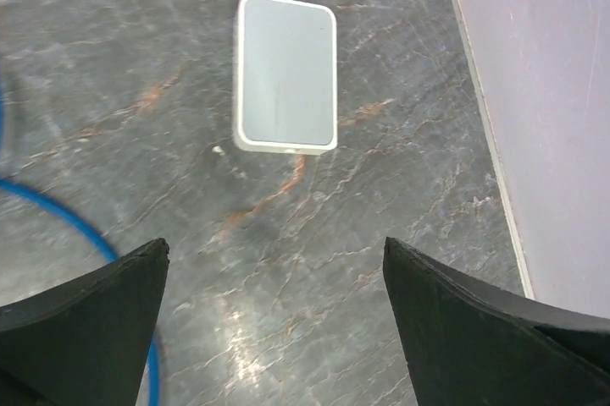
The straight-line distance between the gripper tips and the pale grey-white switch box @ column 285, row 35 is 0.166 m.
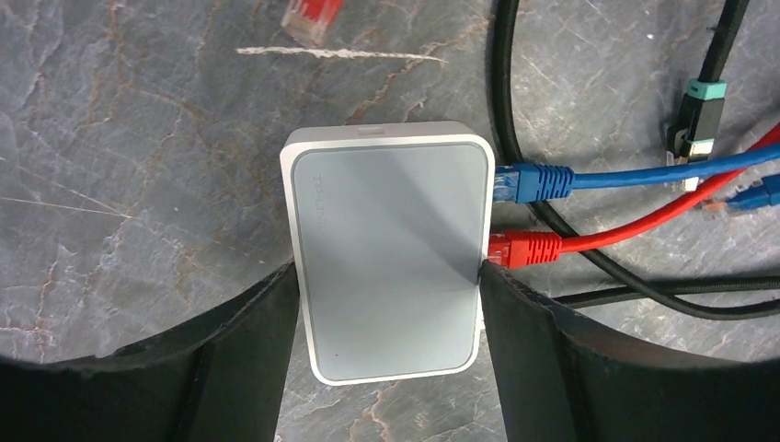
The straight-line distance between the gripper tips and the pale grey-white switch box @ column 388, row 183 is 0.037 m.
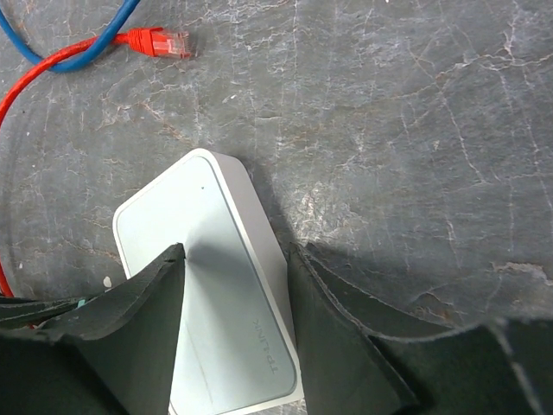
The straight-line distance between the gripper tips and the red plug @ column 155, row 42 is 0.116 m.
